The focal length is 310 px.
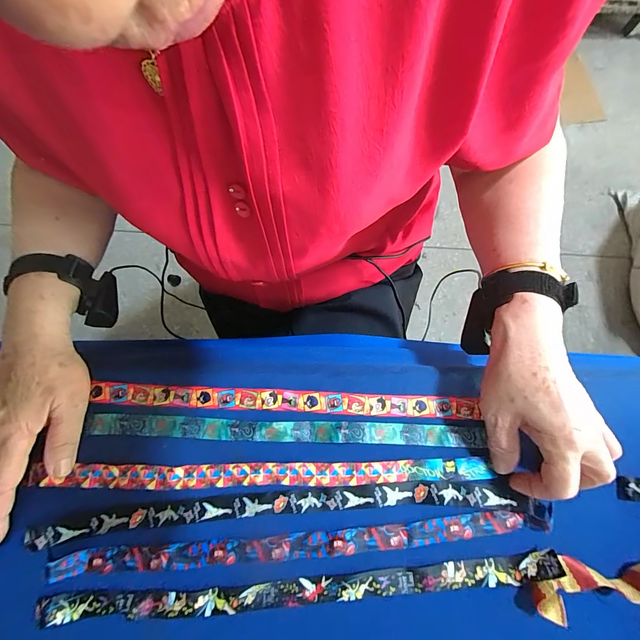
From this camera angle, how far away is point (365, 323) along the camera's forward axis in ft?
1.378

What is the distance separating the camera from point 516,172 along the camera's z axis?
28.9 centimetres

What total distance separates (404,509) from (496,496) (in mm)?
85

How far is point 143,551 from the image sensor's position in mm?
277

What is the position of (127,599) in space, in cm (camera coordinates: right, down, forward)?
(-16.4, 23.8, 26.4)

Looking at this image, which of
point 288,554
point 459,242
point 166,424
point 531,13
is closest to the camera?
point 531,13

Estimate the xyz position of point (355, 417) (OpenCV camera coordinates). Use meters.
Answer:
(0.035, 0.097, 0.306)

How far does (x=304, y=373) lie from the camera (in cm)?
33.0

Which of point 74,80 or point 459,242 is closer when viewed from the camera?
point 74,80

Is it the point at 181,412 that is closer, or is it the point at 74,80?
the point at 74,80

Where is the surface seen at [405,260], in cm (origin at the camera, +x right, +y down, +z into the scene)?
(12.1, -8.4, 43.9)

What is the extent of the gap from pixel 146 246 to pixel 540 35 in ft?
4.001

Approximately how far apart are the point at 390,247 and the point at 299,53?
0.812 ft

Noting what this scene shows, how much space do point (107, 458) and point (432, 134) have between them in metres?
0.393

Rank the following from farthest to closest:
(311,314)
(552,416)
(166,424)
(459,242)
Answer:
(459,242) → (311,314) → (166,424) → (552,416)

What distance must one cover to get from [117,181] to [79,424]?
0.747ft

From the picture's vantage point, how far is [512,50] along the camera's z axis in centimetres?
18.1

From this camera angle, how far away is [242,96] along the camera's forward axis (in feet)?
0.567

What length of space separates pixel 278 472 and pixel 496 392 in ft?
0.673

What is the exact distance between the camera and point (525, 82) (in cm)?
19.9

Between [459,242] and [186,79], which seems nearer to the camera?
[186,79]

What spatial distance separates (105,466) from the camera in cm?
29.5

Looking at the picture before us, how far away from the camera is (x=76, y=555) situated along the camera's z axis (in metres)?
0.270
